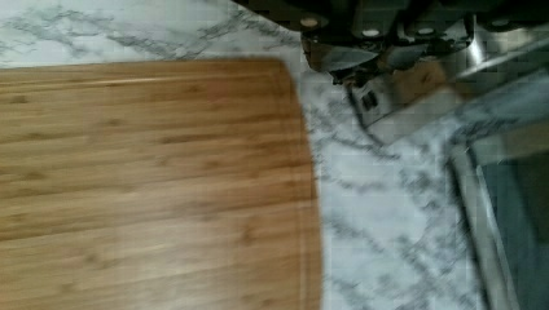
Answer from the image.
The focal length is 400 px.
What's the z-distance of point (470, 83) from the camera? Somewhere near 30.9 centimetres.
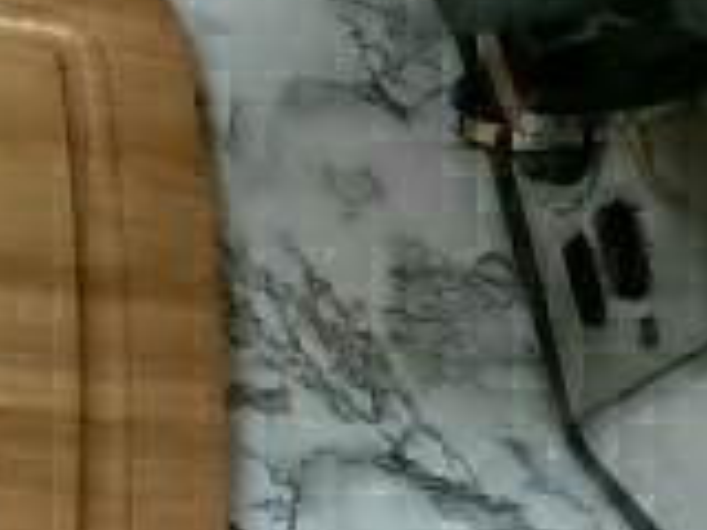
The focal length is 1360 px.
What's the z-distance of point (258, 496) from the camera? Somewhere near 26.1 centimetres.
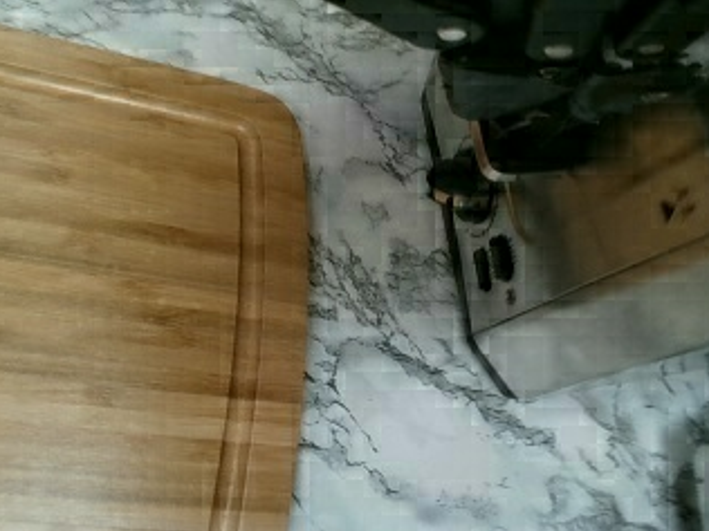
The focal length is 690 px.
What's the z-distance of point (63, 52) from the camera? Somewhere near 26.6 centimetres.
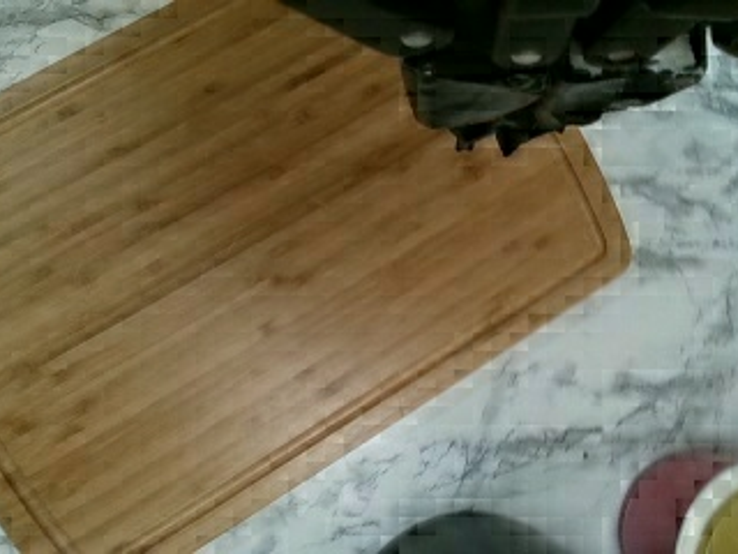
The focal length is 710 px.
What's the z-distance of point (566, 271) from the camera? Somewhere near 45.3 centimetres.
